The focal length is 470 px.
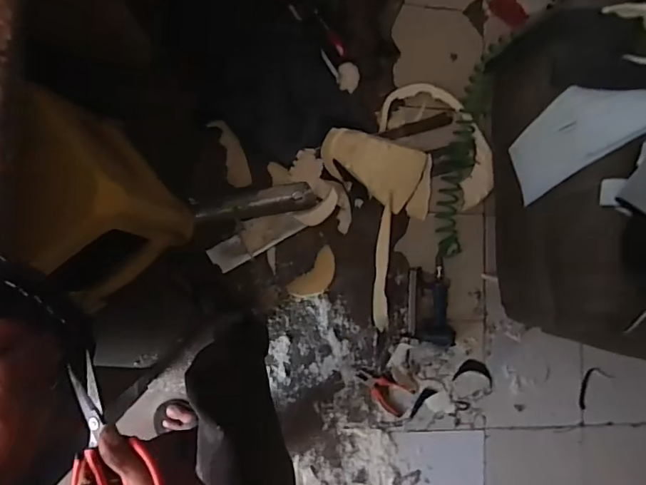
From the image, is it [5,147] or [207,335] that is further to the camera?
[207,335]

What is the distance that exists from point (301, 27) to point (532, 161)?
26.39 inches

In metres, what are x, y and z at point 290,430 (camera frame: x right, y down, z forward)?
(-0.083, 0.479, 1.205)

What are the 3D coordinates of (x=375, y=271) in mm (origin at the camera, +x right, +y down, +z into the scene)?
(140, 77, 1263)

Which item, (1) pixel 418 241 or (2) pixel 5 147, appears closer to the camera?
(2) pixel 5 147

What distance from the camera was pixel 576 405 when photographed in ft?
4.376

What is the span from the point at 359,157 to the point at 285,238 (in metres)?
0.284

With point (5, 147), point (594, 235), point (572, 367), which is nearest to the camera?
point (5, 147)

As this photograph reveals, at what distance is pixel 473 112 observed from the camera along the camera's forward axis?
1.266 m

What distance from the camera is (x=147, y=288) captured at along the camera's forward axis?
45.07 inches

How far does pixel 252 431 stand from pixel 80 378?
0.311 m

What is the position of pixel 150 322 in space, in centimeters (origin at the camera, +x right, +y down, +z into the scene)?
(-42.0, 19.5, 115.2)

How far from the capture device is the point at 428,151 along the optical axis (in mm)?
1272

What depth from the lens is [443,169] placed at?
1268 millimetres

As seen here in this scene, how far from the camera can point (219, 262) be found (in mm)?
1196

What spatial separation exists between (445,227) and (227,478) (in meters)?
0.839

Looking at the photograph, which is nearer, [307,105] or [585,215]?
[585,215]

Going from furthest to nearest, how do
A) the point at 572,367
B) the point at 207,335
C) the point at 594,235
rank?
the point at 572,367, the point at 207,335, the point at 594,235

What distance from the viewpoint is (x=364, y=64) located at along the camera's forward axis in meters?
1.260

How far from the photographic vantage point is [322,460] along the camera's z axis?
1224 mm

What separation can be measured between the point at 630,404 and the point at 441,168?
2.819 feet

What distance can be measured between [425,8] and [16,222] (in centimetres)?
117.5

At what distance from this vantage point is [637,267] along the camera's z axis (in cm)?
87.0
